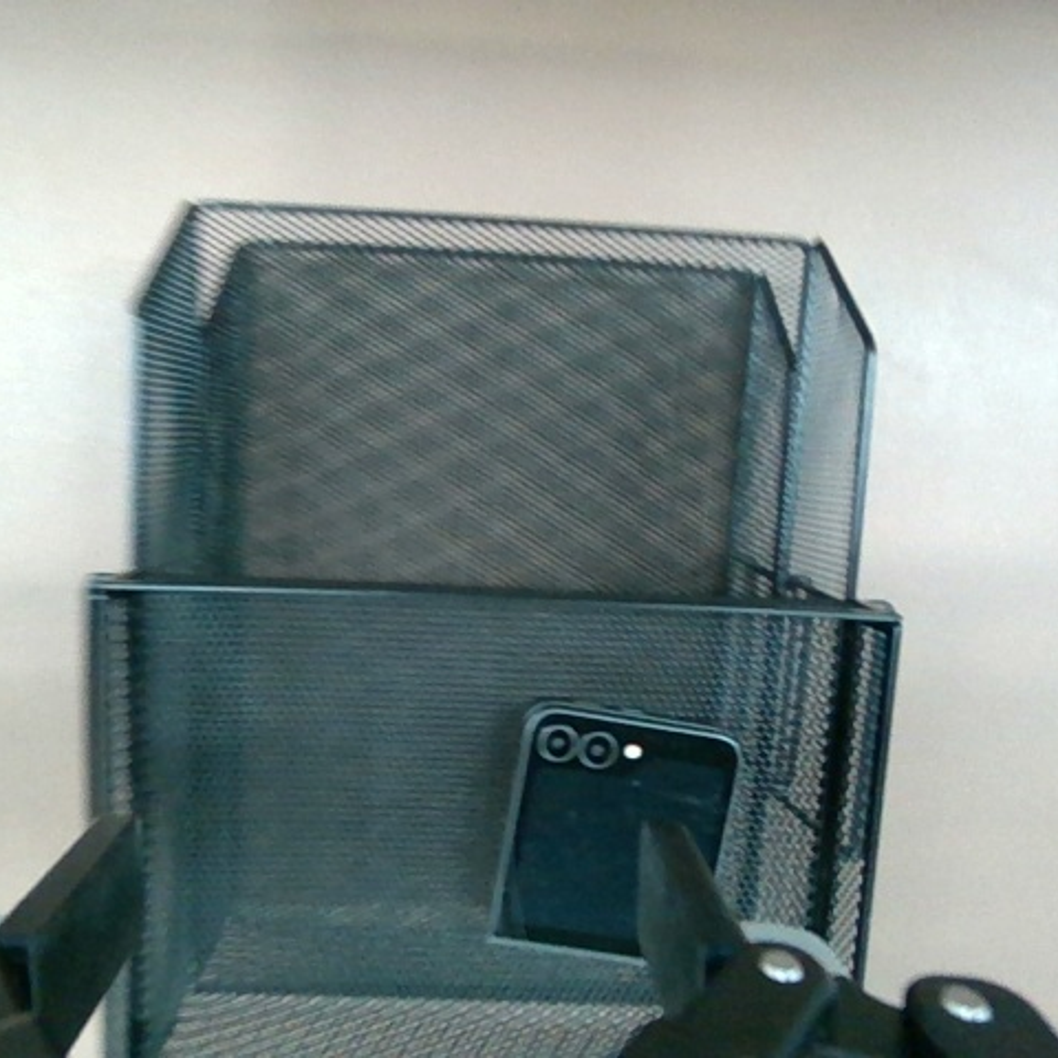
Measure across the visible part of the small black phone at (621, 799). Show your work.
Physical size ≈ 8.0 cm
Opposite edges: (596, 952), (635, 717)
Size in the image = sqrt((635 - 596)^2 + (952 - 717)^2) = 238 px
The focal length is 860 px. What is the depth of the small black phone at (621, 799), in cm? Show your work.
Distance = focal length * physical size / size in the image = 860 * 8.0 / 238 = 28.9 cm
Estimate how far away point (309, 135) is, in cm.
38.7
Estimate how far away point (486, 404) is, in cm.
39.7
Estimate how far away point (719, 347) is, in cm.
39.8
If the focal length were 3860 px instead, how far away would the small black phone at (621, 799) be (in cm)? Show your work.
Distance = focal length * physical size / size in the image = 3860 * 8.0 / 238 = 129.7 cm
